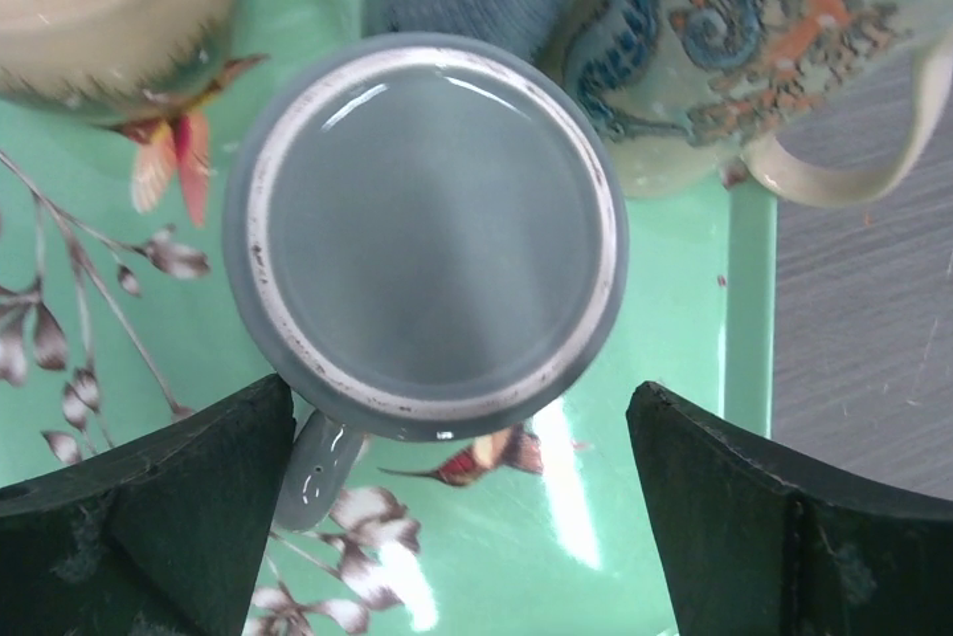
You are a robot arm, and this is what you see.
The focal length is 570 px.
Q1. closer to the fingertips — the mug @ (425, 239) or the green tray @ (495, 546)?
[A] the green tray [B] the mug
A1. [B] the mug

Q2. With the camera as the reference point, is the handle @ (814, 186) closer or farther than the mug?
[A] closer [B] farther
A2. [B] farther

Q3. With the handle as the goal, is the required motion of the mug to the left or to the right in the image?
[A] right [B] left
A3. [A] right

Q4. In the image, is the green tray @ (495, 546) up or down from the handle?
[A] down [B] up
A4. [A] down

